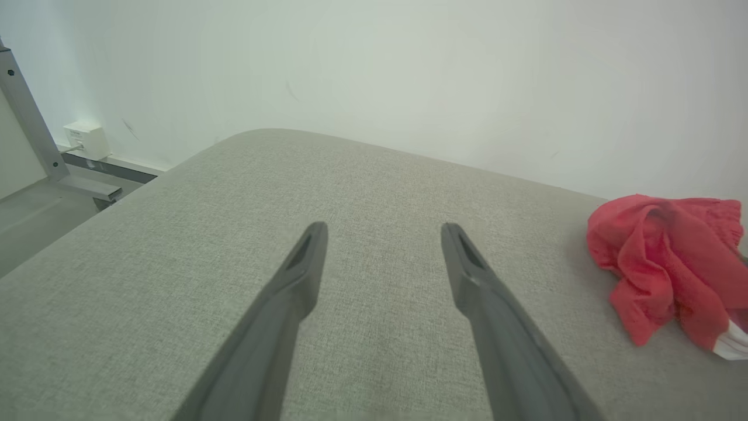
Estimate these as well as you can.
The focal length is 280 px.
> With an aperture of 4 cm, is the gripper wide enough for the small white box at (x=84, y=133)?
No.
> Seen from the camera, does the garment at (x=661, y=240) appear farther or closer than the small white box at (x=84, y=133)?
closer
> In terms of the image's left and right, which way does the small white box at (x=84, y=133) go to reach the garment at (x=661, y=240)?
right
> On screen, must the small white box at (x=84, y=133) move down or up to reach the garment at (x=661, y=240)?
down
